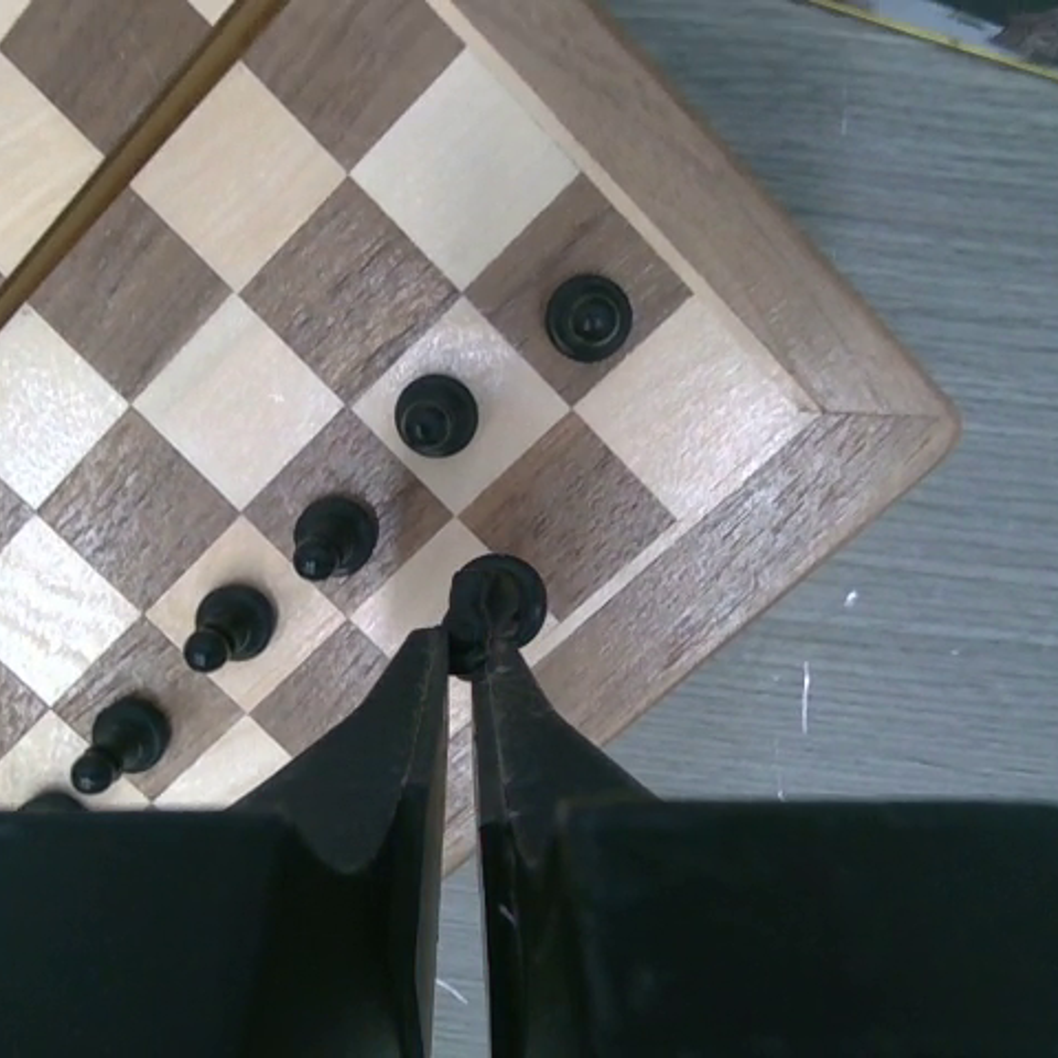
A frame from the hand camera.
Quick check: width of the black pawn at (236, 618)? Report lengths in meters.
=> I'd put it at 0.014 meters.
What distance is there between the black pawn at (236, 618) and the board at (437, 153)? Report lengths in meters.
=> About 0.095 meters, straight-line.
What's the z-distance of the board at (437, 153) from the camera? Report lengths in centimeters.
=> It's 17.2 centimeters away.
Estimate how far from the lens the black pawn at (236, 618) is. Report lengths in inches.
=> Around 7.3 inches.
